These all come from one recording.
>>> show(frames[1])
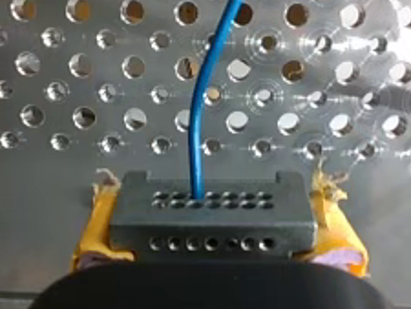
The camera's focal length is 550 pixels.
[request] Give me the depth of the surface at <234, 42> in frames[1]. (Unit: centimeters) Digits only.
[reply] 20.5
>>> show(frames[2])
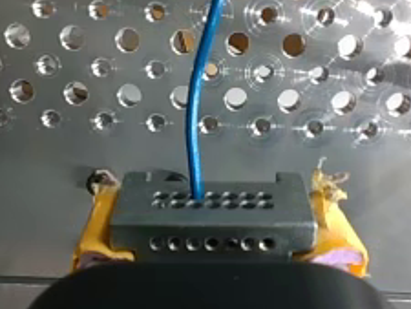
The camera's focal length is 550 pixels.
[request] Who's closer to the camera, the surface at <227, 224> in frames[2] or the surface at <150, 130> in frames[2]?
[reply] surface at <227, 224> in frames[2]
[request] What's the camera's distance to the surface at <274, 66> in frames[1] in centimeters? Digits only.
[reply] 20.7
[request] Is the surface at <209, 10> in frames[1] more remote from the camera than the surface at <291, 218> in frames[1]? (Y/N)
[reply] Y.
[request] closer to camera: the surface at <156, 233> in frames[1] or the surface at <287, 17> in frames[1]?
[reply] surface at <156, 233> in frames[1]
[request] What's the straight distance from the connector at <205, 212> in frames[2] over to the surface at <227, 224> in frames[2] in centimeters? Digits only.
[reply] 0.6
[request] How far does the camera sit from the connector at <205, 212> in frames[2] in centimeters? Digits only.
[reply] 11.9
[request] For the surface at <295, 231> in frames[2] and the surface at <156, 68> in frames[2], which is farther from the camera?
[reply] surface at <156, 68> in frames[2]
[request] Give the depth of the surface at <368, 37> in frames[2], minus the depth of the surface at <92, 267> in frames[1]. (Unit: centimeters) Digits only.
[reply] 11.1
